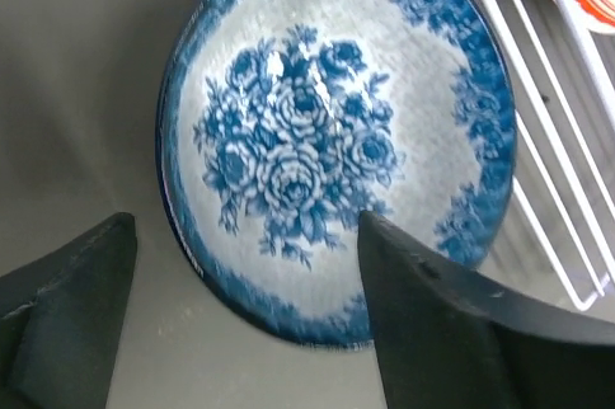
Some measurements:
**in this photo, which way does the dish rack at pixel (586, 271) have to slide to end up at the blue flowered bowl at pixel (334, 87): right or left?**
left

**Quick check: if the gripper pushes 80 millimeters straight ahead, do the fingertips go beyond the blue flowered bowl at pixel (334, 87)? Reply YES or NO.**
YES

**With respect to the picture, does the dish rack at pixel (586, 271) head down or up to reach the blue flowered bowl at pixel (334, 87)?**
up

